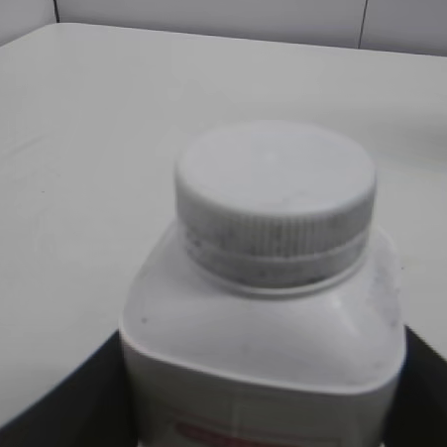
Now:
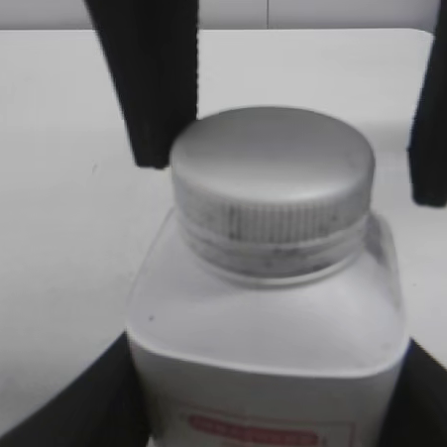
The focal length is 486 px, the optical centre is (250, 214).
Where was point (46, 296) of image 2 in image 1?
[118, 297]
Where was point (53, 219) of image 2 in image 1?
[131, 219]
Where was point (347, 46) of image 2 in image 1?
[441, 74]
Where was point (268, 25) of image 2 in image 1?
[358, 44]
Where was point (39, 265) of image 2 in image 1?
[114, 263]
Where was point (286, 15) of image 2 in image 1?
[380, 36]
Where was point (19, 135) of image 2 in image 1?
[108, 130]
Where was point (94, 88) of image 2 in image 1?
[182, 92]
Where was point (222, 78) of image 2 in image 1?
[308, 95]
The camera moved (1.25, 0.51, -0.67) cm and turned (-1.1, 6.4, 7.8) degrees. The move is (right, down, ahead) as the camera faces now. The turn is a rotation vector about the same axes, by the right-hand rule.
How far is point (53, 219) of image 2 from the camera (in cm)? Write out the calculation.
In image 1: (131, 219)
Lens distortion: small
Without the rotation = (131, 219) rotated by (1.1, -6.4, -7.8) degrees = (73, 230)
Parallax in x = 73 - 53 = 20 px
Pixels from centre = 73 - 250 = -177 px
Depth = (focal length * move right - pixels from centre * move ahead) / parallax = (486 * 1.25 - (-177) * (-0.67)) / 20 = (607.5 - 118.59) / 20 = 488.91 / 20 = 24.4 cm
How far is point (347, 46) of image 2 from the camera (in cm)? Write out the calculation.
In image 1: (441, 74)
Lens distortion: small
Without the rotation = (441, 74) rotated by (1.1, -6.4, -7.8) degrees = (361, 48)
Parallax in x = 361 - 347 = 14 px
Pixels from centre = 361 - 250 = 111 px
Depth = (focal length * move right - pixels from centre * move ahead) / parallax = (486 * 1.25 - 111 * (-0.67)) / 14 = (607.5 - (-74.37)) / 14 = 681.87 / 14 = 48.7 cm
